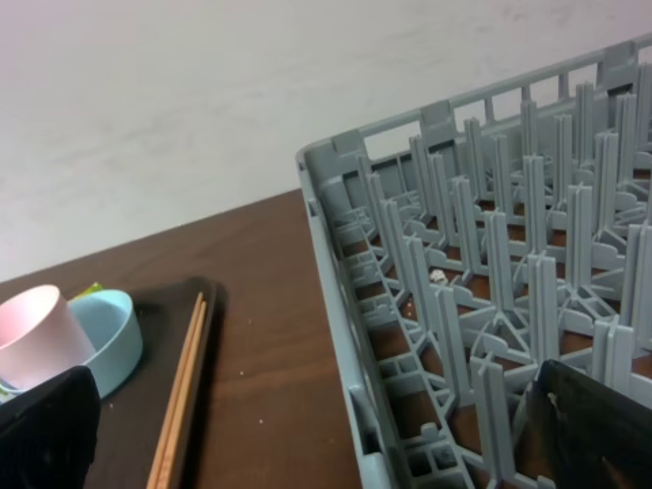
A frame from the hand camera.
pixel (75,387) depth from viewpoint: 84 mm.
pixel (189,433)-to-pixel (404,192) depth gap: 172 mm.
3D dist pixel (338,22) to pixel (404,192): 227 mm.
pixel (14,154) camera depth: 557 mm.
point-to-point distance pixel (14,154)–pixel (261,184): 326 mm.
